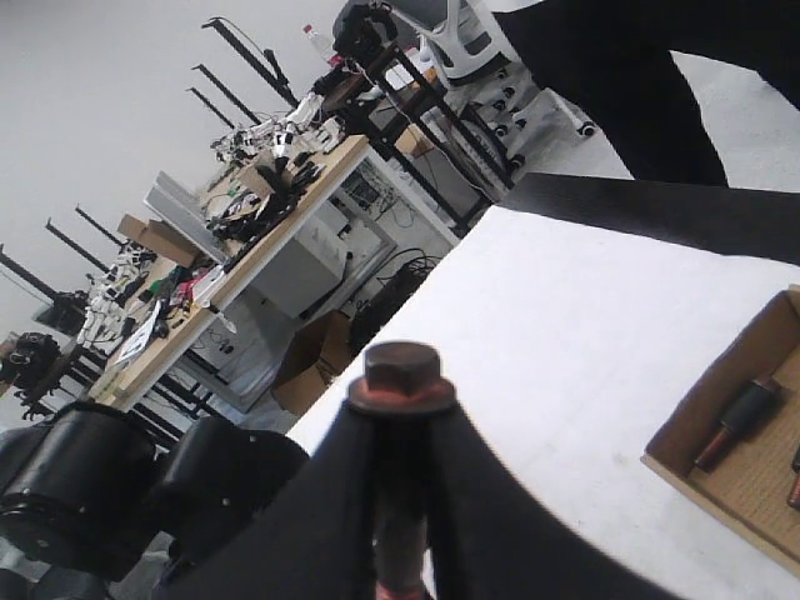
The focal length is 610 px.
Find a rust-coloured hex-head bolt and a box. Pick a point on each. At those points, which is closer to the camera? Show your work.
Rust-coloured hex-head bolt: at (401, 381), depth ≈ 10.4 cm
Box: at (318, 356), depth ≈ 245.1 cm
Depths: 10.4 < 245.1
Answer: rust-coloured hex-head bolt
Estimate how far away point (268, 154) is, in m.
2.120
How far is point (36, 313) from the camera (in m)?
4.487
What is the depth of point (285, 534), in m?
0.072
